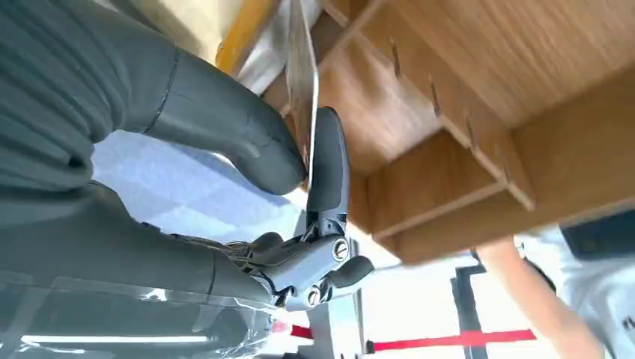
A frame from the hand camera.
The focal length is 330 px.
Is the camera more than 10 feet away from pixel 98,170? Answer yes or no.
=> no
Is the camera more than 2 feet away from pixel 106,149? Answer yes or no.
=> yes
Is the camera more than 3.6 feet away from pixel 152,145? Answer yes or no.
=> yes
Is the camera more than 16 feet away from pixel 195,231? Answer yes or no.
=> no
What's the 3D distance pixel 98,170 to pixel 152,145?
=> 1.6 feet
